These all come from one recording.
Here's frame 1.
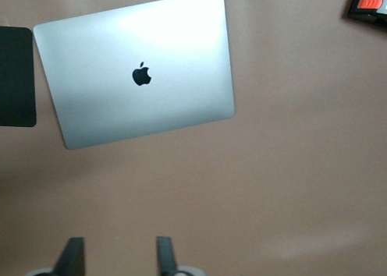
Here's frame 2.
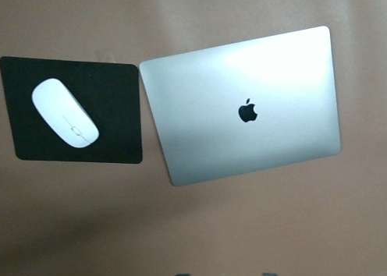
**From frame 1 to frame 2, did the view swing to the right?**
no

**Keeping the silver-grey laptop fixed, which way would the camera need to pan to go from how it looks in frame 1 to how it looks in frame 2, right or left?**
left

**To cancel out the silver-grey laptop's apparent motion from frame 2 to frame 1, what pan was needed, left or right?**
left

